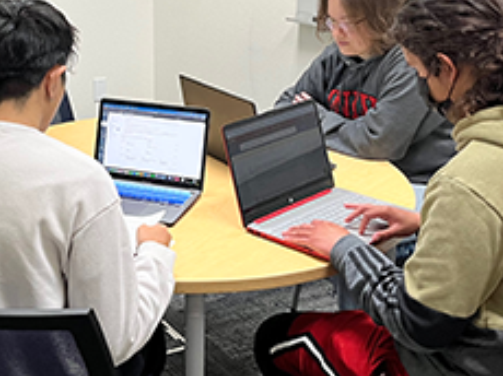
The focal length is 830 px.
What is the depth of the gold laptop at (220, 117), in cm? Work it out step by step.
Opposite edges: (178, 76), (255, 114)
Actual size ≈ 22.1 cm
Apparent size = √((255 − 178)² + (114 − 76)²) = 86 px
Distance from the camera = focal length × actual size ÷ apparent size = 830 × 22.1 ÷ 86 = 213.3 cm
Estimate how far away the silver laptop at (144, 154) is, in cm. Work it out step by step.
Opposite edges: (148, 102), (148, 223)
Actual size ≈ 29.7 cm
Apparent size = 223 − 102 = 121 px
Distance from the camera = focal length × actual size ÷ apparent size = 830 × 29.7 ÷ 121 = 203.7 cm
